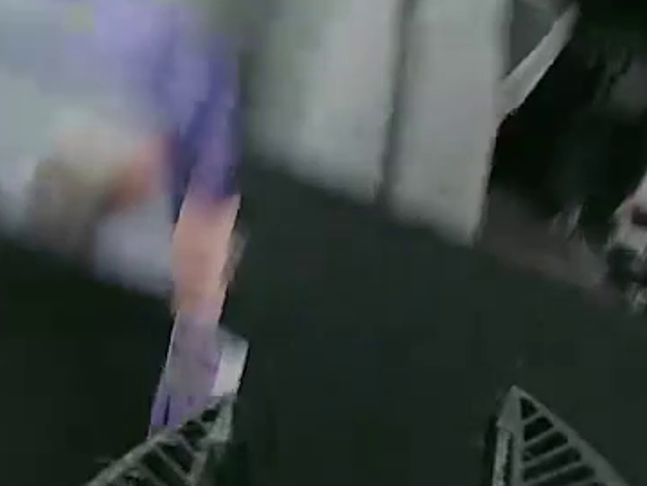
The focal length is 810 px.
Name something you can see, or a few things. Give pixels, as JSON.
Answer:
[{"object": "pull tag", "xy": [191, 360]}]

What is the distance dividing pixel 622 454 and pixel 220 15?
45.7cm

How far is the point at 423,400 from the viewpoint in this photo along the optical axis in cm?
36.6

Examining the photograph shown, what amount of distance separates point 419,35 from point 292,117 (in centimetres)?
12.2

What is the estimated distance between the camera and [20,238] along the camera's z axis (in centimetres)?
39.1

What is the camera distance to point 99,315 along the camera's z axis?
367mm

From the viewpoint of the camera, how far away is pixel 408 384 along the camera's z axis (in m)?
0.371

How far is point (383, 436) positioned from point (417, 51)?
1.336 ft

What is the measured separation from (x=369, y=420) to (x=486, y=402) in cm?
5.8

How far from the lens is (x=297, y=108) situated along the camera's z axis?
67.4cm

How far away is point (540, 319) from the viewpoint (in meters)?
0.416

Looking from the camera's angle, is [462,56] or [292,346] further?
[462,56]

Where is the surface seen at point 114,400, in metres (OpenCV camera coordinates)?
(-0.087, 0.066, 0.338)

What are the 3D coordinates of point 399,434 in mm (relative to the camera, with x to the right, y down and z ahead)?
(33, 83, 351)

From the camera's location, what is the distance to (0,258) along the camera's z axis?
0.380m

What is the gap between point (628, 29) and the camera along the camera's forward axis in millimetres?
1449

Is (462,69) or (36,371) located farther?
(462,69)
